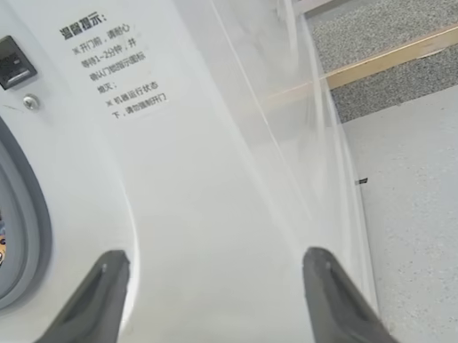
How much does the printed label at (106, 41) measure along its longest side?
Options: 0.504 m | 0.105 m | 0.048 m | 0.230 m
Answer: 0.048 m
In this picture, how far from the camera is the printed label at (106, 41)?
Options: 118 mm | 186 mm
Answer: 186 mm
